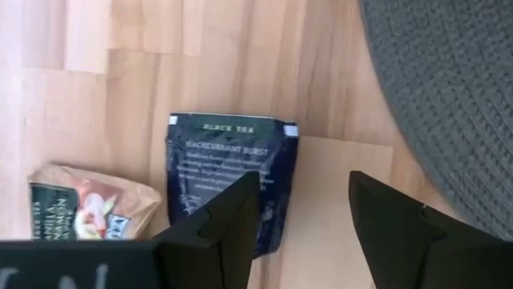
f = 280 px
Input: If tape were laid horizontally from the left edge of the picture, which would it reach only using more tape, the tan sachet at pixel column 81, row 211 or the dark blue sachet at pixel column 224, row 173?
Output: the dark blue sachet
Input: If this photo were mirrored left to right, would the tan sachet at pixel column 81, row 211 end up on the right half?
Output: yes
